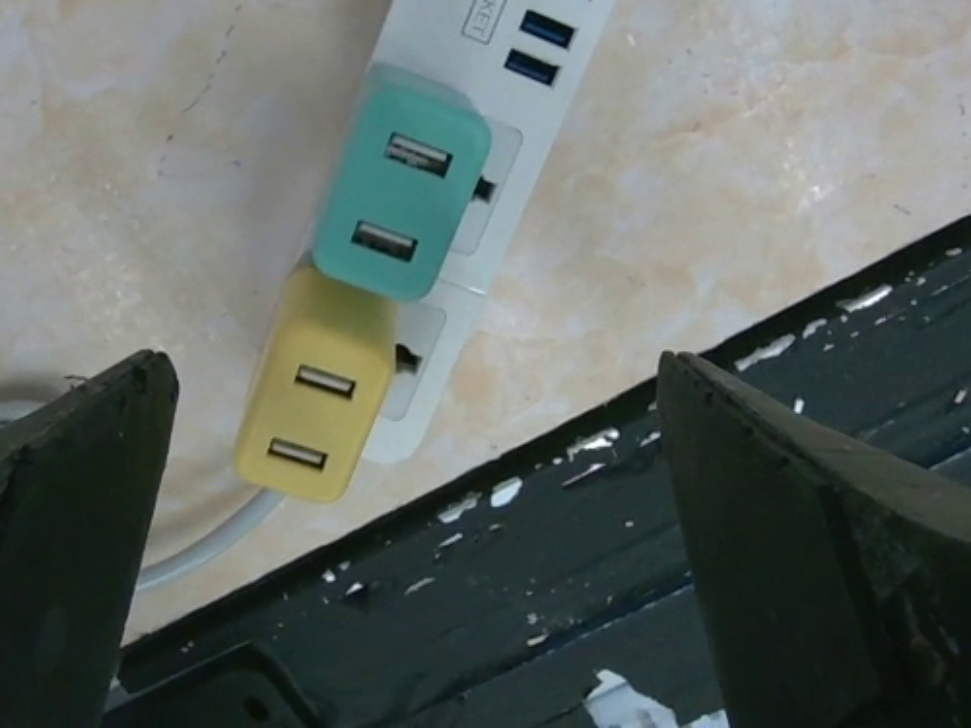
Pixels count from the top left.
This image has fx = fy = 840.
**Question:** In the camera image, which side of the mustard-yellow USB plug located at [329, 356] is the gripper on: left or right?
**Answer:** right

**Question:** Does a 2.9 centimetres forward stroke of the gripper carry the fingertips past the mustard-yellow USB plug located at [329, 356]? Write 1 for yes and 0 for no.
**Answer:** 1

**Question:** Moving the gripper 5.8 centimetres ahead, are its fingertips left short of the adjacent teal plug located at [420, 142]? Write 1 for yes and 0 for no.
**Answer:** 0

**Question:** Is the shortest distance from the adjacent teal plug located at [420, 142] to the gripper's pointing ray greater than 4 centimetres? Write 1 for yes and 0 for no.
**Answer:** 0

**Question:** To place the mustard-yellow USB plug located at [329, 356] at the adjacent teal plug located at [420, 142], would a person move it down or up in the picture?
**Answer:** up

